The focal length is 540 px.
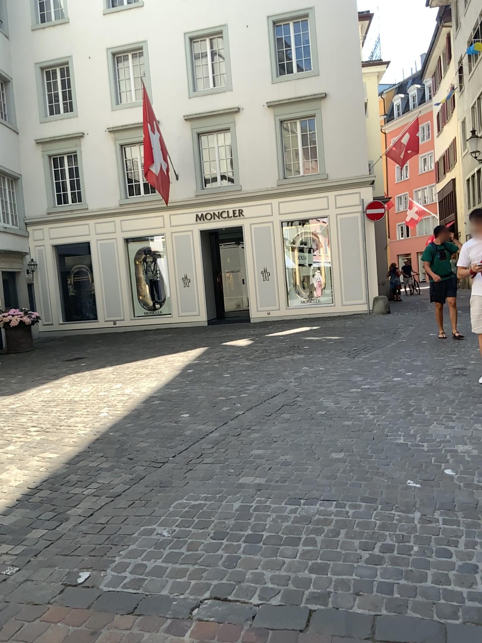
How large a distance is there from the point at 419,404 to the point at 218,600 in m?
3.09

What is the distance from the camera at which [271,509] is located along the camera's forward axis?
9.88 ft

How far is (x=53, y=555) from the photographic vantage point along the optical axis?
9.12 feet

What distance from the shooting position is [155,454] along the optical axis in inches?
167

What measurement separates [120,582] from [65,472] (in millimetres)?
1708

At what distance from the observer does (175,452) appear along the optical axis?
168 inches

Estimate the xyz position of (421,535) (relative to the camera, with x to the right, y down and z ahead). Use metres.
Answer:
(0.87, 1.04, 2.61)

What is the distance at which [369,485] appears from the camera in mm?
3234

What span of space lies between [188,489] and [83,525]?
678 millimetres

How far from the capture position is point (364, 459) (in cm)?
366

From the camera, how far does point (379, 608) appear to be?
2090 millimetres

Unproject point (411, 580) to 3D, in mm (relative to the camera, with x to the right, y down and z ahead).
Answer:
(711, 1091, 2248)

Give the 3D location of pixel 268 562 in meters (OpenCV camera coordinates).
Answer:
(0.12, 1.12, 2.47)

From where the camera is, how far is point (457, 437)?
3.89m

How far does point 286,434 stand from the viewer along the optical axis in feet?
14.5
